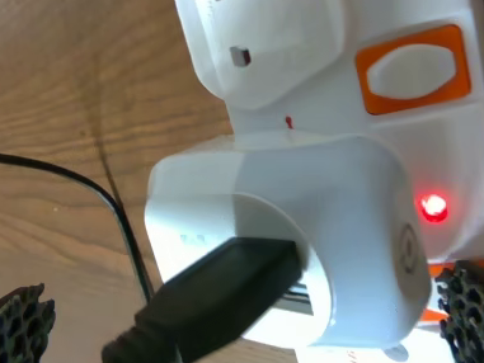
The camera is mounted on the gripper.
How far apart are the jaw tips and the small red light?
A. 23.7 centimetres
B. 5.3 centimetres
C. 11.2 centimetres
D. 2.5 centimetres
B

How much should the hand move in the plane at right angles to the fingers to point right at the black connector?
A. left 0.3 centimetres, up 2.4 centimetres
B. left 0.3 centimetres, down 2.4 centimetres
A

